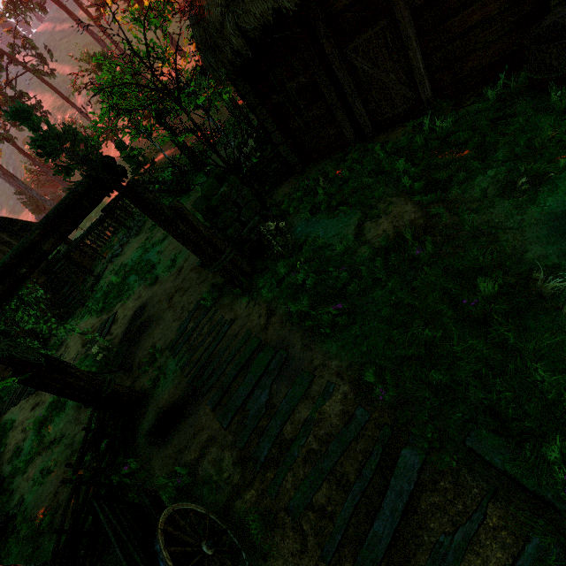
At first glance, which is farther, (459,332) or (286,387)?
(286,387)

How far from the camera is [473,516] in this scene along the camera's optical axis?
2.37 metres

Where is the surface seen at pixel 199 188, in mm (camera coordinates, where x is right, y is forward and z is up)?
(-4111, 13922, 4633)

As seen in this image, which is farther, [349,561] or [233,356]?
[233,356]

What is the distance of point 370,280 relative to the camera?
4258 mm

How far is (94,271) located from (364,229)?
20.2 meters

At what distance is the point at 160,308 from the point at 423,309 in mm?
7771

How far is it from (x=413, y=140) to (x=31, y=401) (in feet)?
52.2

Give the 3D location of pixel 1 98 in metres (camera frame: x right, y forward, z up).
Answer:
(-34.56, 34.72, 22.62)

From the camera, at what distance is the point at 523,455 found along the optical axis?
2.35 metres

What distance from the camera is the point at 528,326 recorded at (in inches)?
111

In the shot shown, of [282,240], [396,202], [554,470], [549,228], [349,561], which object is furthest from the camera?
[282,240]

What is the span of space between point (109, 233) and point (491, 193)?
25.9 m

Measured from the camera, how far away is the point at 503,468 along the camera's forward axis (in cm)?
240

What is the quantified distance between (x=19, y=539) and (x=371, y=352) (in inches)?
315

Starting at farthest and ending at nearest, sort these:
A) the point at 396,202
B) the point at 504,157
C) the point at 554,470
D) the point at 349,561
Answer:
the point at 396,202, the point at 504,157, the point at 349,561, the point at 554,470

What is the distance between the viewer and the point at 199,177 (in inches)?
632

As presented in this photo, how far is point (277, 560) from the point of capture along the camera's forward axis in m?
3.00

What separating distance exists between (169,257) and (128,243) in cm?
605

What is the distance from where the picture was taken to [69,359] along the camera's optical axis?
36.1ft

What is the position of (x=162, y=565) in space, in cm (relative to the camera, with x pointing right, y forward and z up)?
(-104, 244, -244)

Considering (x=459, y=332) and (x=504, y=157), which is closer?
(x=459, y=332)

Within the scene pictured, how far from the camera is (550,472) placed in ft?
7.33
